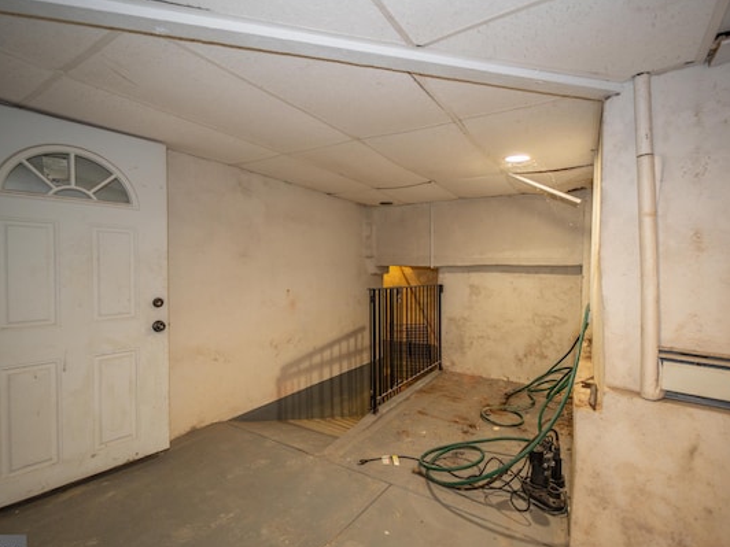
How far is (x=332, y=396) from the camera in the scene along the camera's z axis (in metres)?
4.56

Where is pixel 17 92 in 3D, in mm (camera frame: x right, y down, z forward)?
(-1878, -978, 1834)

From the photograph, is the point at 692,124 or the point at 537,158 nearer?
the point at 692,124

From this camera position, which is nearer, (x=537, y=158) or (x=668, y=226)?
(x=668, y=226)

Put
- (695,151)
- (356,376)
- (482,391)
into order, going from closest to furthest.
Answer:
(695,151) < (482,391) < (356,376)

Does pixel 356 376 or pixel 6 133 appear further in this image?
pixel 356 376

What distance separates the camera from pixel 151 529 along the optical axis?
1.87 metres

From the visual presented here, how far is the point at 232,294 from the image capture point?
3.27 meters

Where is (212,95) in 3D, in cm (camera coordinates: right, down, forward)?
(-83, -97, 183)

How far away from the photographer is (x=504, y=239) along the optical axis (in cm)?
419

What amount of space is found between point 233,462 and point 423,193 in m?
3.37

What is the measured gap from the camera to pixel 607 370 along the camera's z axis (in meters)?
1.58

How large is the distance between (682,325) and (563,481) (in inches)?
54.4

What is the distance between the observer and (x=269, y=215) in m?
3.60

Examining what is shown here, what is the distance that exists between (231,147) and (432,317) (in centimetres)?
362

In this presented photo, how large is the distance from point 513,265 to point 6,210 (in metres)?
4.59

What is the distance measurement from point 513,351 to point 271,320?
3079 mm

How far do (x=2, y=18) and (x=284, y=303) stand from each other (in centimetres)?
289

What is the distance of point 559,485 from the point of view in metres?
2.16

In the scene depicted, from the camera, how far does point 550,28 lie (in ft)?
3.95

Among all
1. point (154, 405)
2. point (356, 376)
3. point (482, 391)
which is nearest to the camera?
point (154, 405)

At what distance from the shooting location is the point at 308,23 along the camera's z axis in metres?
1.25

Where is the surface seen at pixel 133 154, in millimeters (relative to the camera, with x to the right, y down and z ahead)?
(-1663, -859, 2429)
